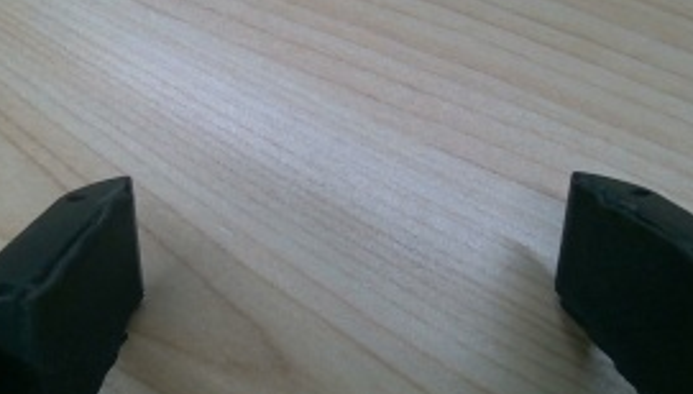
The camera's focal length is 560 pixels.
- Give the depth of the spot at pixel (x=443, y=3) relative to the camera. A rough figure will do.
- 15 cm
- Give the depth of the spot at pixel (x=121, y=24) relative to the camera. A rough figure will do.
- 14 cm
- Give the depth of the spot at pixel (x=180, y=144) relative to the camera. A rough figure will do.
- 13 cm
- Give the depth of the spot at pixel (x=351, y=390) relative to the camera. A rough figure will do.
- 11 cm
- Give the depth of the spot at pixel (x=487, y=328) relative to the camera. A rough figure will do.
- 11 cm
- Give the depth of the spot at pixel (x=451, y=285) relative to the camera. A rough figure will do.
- 12 cm
